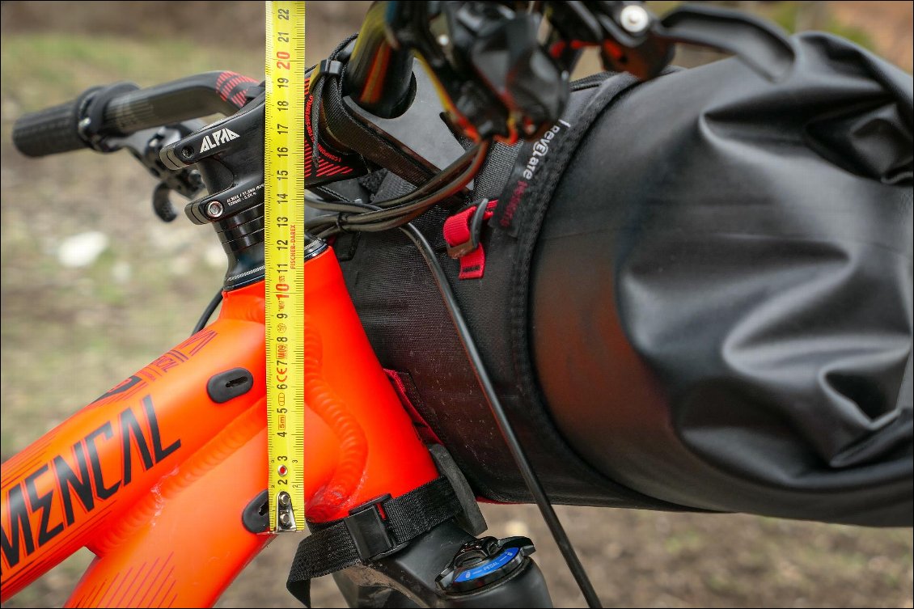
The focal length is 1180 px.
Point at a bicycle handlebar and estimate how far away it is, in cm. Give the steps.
Position in the image: (128, 112)
Edges: (13, 137), (254, 82)
Apparent size = √((254 − 13)² + (137 − 82)²) = 247 px
Actual size ≈ 15.1 cm
Depth = focal length × actual size ÷ apparent size = 1180 × 15.1 ÷ 247 = 72.1 cm
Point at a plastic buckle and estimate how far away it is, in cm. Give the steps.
Position in the image: (370, 530)
Edges: (366, 503), (374, 558)
Apparent size = √((374 − 366)² + (558 − 503)²) = 56 px
Actual size ≈ 2.7 cm
Depth = focal length × actual size ÷ apparent size = 1180 × 2.7 ÷ 56 = 56.9 cm
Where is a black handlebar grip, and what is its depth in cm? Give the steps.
Position in the image: (49, 131)
Edges: (13, 142), (78, 120)
Apparent size = √((78 − 13)² + (142 − 120)²) = 69 px
Actual size ≈ 4.5 cm
Depth = focal length × actual size ÷ apparent size = 1180 × 4.5 ÷ 69 = 77.0 cm
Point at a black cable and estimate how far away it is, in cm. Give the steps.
Position in the image: (501, 416)
Edges: (412, 224), (592, 606)
Apparent size = √((592 − 412)² + (606 − 224)²) = 422 px
Actual size ≈ 19.1 cm
Depth = focal length × actual size ÷ apparent size = 1180 × 19.1 ÷ 422 = 53.4 cm
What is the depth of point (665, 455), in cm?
49.4
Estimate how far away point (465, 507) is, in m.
0.604
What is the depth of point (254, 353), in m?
0.567
